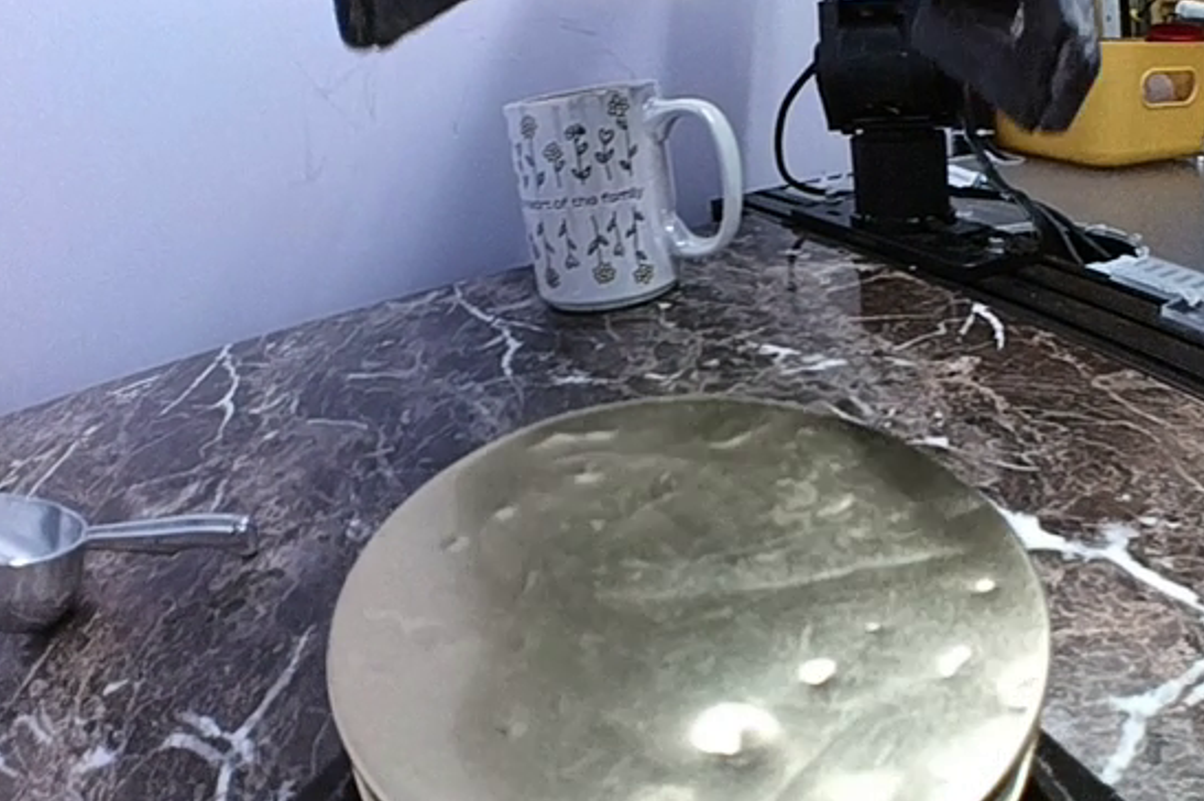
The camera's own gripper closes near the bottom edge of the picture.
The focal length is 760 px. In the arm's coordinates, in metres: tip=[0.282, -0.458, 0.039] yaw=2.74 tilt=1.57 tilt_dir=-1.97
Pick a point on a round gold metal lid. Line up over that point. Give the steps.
Round gold metal lid: pixel (676, 641)
Going straight down, the gripper lands at: (699, 765)
Offset right in the image ≈ 0.001 m
Offset up in the image ≈ -0.007 m (measured in the arm's xy plane; from this camera angle, the point appears above the landing spot)
Image right, in the arm's axes = (cos(yaw), sin(yaw)) = (cos(2.74), sin(2.74)) = (-0.920, 0.391)
Image up, in the arm's axes = (-sin(yaw), cos(yaw)) = (-0.391, -0.920)
Move = offset right * image right + offset up * image up = 0.001 * (-0.920, 0.391) + (-0.007) * (-0.391, -0.920) = (0.002, 0.007) m
New position = tip + move = (0.282, -0.458) + (0.002, 0.007) = (0.284, -0.451) m
Length of the move = sqrt(0.002^2 + 0.007^2) = 0.007 m
Lined up before moving (within 0.02 m)? 0.007 < 0.02, so yes
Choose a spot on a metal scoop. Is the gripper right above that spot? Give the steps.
Metal scoop: pixel (45, 542)
Going straight down, the gripper lands at: (699, 765)
Offset right in the image ≈ -0.235 m
Offset up in the image ≈ 0.093 m
Image right, in the arm's axes = (cos(yaw), sin(yaw)) = (cos(2.74), sin(2.74)) = (-0.920, 0.391)
Image up, in the arm's axes = (-sin(yaw), cos(yaw)) = (-0.391, -0.920)
Move = offset right * image right + offset up * image up = -0.235 * (-0.920, 0.391) + 0.093 * (-0.391, -0.920) = (0.180, -0.177) m
New position = tip + move = (0.282, -0.458) + (0.180, -0.177) = (0.462, -0.635) m
Length of the move = sqrt(0.180^2 + (-0.177)^2) = 0.252 m
Lined up (within 0.02 m)? 0.252 >= 0.02, so no
